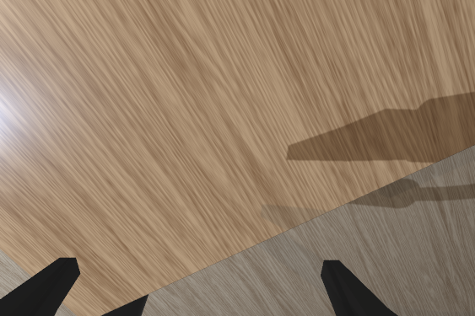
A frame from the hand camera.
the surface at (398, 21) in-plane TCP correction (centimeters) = 10.6 right and 9.6 up
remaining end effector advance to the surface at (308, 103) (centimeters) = 8.0
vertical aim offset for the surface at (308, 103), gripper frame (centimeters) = 5.1 up
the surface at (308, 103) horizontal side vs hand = right
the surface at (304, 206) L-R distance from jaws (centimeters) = 6.6 right
